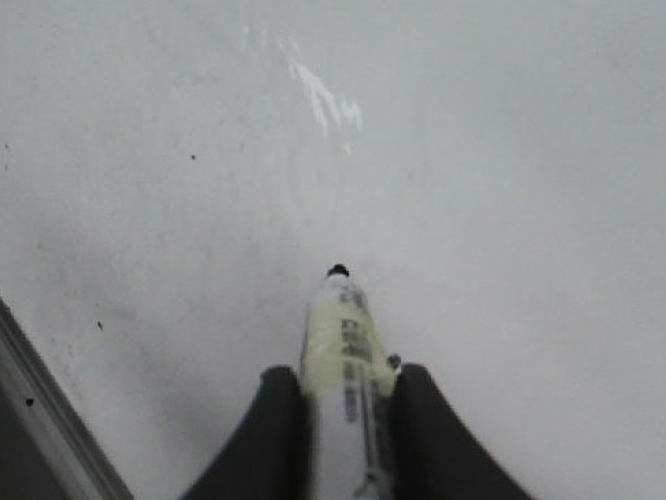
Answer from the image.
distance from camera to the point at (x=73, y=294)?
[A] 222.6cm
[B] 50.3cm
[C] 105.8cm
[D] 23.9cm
[D] 23.9cm
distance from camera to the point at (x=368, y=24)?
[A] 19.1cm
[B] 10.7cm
[A] 19.1cm
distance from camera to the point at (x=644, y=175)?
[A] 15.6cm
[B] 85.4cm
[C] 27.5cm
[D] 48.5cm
[A] 15.6cm
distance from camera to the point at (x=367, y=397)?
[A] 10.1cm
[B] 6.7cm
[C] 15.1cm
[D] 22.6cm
[A] 10.1cm
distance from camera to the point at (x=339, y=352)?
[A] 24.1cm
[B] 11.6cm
[B] 11.6cm
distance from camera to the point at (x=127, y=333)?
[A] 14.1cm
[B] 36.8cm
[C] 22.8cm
[C] 22.8cm
